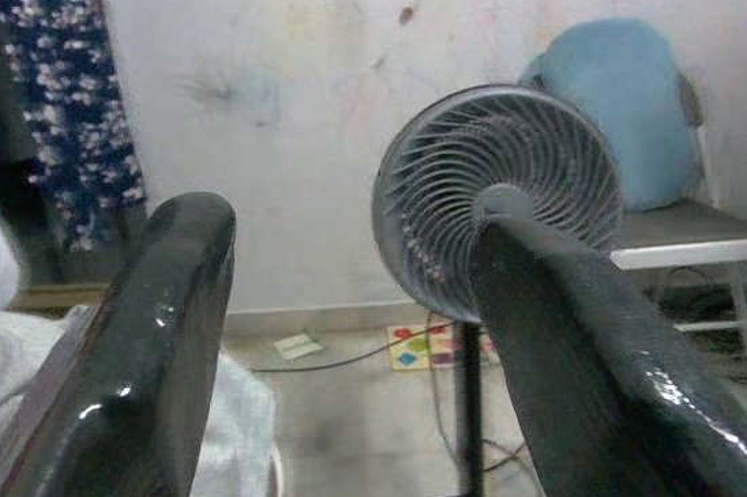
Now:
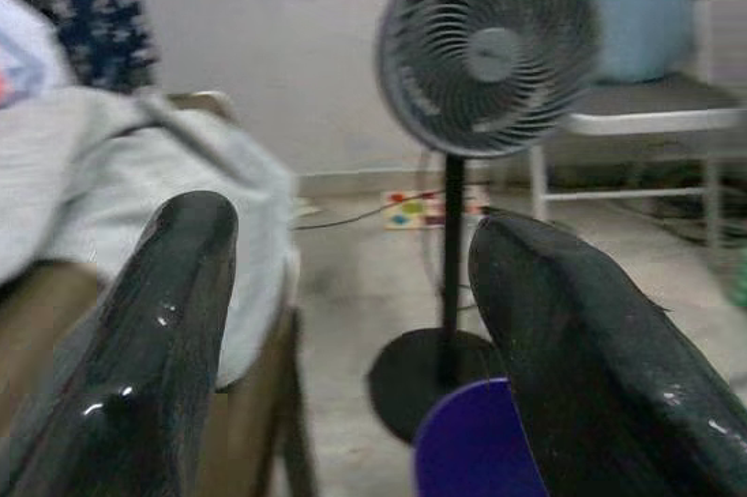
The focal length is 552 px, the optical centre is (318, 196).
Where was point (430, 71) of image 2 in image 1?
[432, 231]
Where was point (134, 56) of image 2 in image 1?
[126, 195]
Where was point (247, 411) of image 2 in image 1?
out of view
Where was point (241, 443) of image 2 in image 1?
out of view
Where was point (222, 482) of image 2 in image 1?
out of view
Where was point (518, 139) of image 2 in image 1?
hidden
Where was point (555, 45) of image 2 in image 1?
[567, 199]
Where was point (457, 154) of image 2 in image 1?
[467, 319]
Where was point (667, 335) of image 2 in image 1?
on the gripper
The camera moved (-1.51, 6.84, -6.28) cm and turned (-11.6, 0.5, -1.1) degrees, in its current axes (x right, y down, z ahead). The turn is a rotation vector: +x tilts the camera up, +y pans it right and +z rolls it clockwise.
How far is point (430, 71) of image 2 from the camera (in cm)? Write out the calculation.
Same point in image 1: (432, 231)
Lens distortion: small
Corrected for the turn = (432, 231) rotated by (11.6, -0.5, 1.1) degrees = (428, 121)
Disparity in y = 121 - 71 = 50 px
Pixels from centre = 121 - 196 = -75 px
Depth = (focal length × move down - pixels from centre × move ahead) / disparity = (552 × 6.84 - (-75) × (-6.28)) / 50 = (3775.68 - 471) / 50 = 3304.68 / 50 = 66.1 cm
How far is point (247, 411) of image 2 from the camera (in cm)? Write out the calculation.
Same point in image 1: out of view, so can't triangulate
Depth ≈ 39.0 cm
